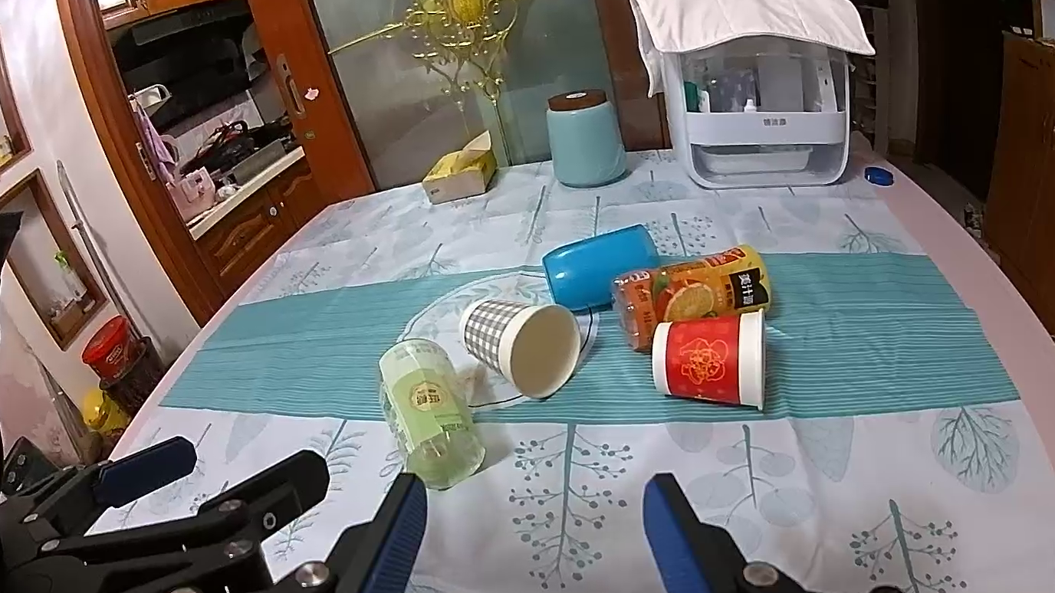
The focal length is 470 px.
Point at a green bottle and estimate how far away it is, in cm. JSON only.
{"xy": [428, 414], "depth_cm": 30.5}
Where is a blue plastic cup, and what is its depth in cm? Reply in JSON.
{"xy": [599, 264], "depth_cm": 40.8}
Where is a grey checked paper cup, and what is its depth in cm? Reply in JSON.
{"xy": [518, 345], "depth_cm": 33.8}
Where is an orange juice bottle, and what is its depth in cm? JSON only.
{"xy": [686, 291], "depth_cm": 34.9}
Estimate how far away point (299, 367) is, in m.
0.48
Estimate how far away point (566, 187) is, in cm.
68.7
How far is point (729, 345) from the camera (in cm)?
28.7
